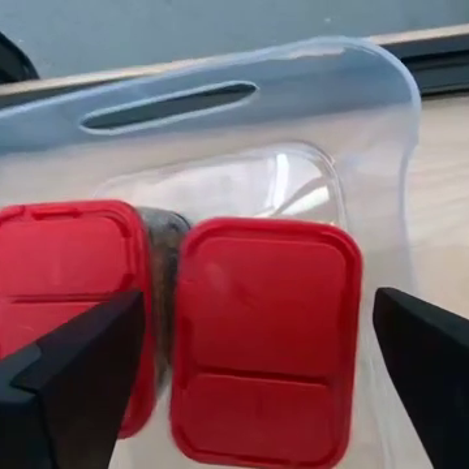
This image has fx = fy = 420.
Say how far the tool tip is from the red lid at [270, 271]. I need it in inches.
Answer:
roughly 0.5 inches
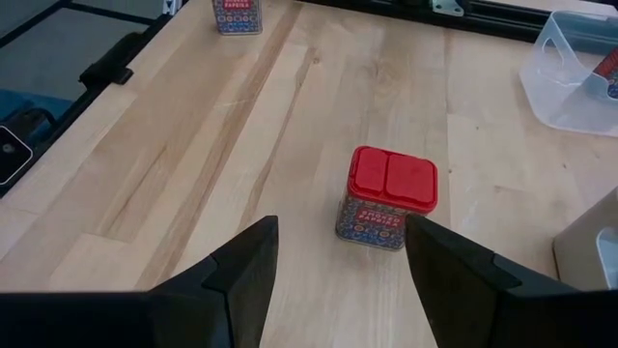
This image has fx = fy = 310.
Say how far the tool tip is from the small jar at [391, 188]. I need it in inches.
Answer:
roughly 4.9 inches
